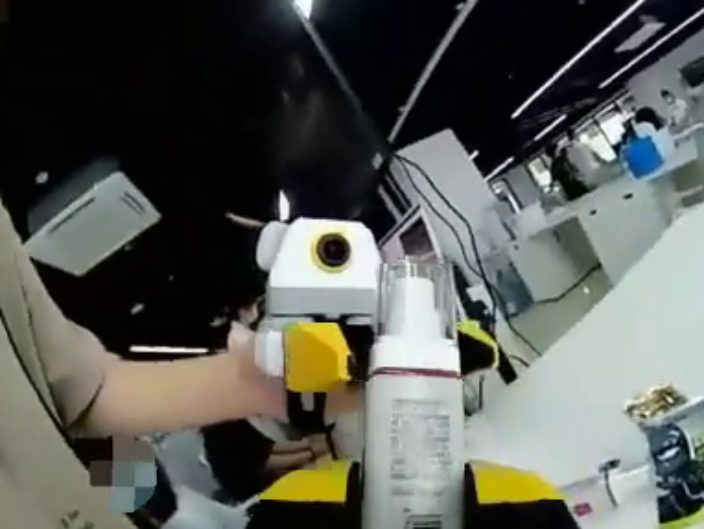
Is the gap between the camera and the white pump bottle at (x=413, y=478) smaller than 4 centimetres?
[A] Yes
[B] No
[B]
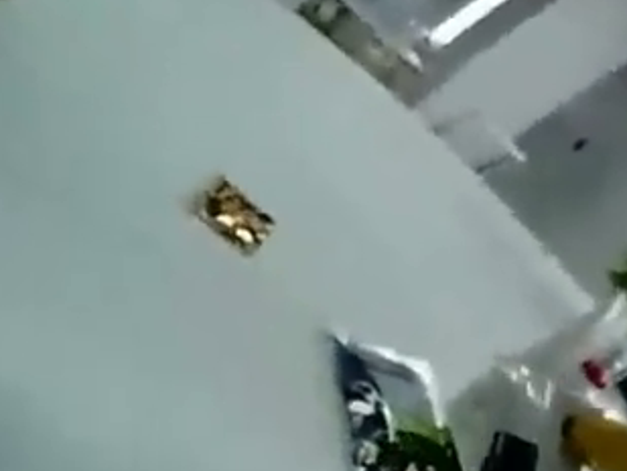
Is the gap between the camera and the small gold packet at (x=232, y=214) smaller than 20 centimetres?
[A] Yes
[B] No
[B]
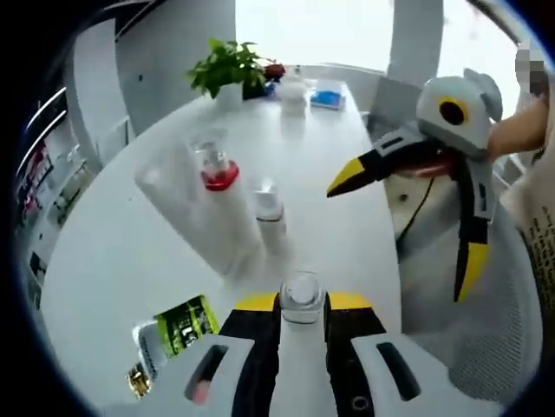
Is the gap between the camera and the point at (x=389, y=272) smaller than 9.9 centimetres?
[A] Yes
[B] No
[B]
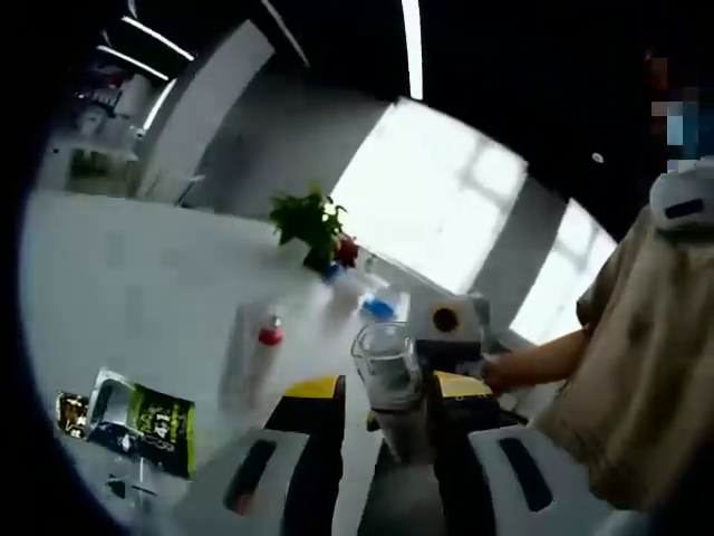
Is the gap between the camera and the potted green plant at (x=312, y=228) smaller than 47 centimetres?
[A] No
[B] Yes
[A]
